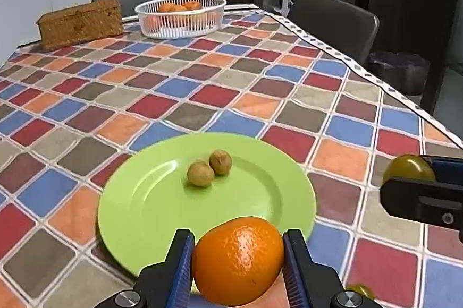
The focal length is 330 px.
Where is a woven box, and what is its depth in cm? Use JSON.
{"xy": [92, 20], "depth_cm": 81.2}
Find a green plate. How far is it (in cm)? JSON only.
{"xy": [148, 198], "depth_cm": 34.0}
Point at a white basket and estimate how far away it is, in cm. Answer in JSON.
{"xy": [192, 23], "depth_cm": 81.8}
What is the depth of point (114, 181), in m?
0.340
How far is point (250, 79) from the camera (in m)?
0.593
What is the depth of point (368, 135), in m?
0.450
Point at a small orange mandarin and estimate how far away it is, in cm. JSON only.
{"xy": [236, 260], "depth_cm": 9.9}
